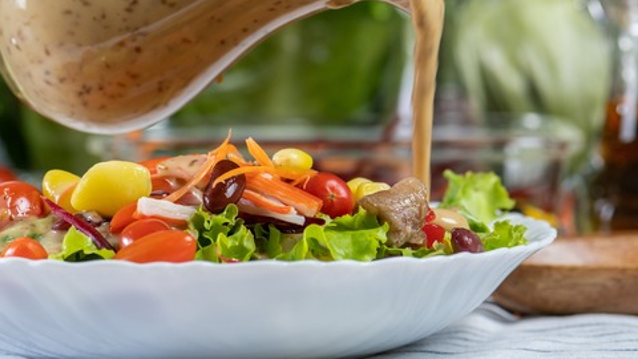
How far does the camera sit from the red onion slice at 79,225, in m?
Estimated at 0.62m.
